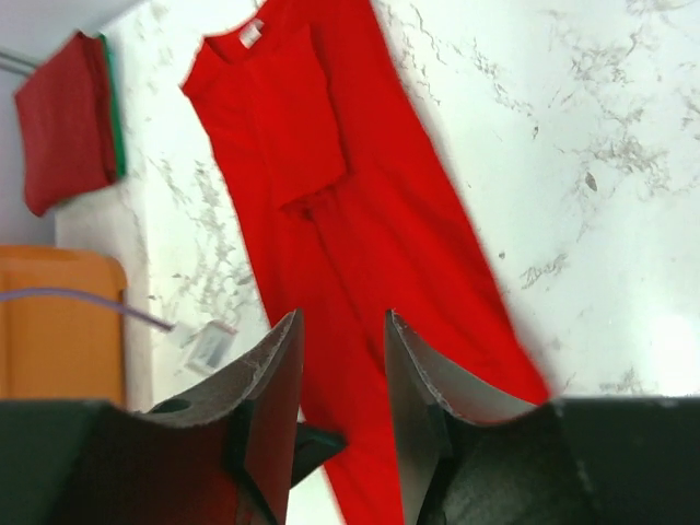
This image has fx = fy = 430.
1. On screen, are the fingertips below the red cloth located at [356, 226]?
yes
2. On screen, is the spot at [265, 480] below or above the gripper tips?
below
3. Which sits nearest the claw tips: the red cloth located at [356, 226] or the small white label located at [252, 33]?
the red cloth
